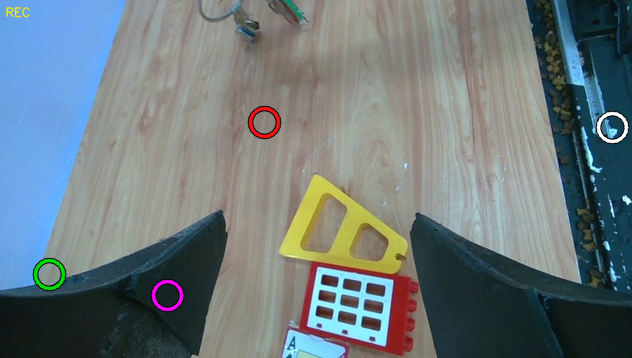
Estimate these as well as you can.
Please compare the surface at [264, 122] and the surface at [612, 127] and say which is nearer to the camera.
The surface at [612, 127]
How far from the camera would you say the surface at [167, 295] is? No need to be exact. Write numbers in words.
Nine centimetres
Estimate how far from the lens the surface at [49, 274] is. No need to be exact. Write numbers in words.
Forty-nine centimetres
